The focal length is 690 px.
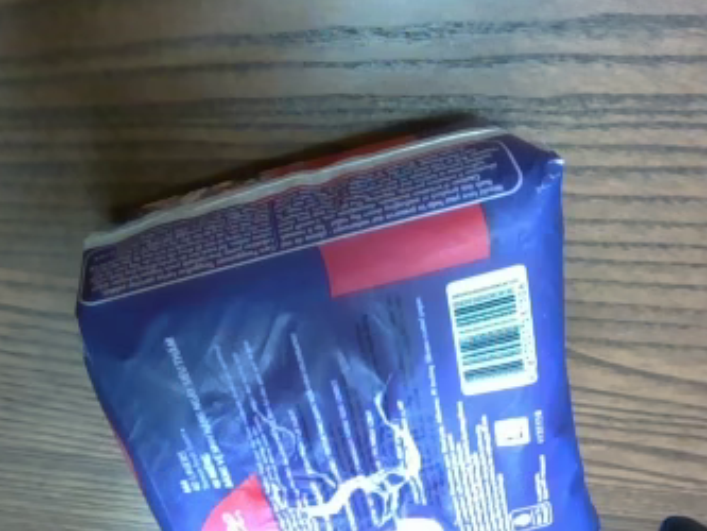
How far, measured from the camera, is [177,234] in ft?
0.56

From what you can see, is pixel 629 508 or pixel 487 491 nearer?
pixel 487 491

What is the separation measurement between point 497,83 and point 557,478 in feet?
0.36

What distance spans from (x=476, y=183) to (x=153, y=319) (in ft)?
0.27

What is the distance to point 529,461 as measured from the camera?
0.611ft

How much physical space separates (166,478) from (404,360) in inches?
2.83

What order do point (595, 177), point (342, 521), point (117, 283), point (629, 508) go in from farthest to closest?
1. point (629, 508)
2. point (595, 177)
3. point (342, 521)
4. point (117, 283)

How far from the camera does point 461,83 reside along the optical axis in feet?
0.66

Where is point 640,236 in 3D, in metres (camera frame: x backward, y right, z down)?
(-0.228, 0.089, -0.008)

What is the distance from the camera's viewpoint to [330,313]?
160 millimetres

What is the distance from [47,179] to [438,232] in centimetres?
11.7

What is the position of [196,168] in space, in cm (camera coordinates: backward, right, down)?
(-20.2, -4.7, -2.8)

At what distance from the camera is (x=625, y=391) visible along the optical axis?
0.830ft

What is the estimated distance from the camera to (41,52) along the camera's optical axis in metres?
0.18

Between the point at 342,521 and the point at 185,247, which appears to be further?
the point at 342,521

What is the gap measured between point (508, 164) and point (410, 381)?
0.06 m

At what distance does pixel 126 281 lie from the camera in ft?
0.53

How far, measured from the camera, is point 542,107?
20.7cm

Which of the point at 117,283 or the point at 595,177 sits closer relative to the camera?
the point at 117,283

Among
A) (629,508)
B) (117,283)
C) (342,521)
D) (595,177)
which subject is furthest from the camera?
(629,508)

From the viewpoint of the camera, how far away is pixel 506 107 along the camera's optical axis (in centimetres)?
20.6

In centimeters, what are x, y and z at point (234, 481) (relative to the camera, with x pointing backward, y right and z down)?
(-18.0, -3.2, 5.8)

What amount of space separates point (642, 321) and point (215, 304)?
15.3 centimetres
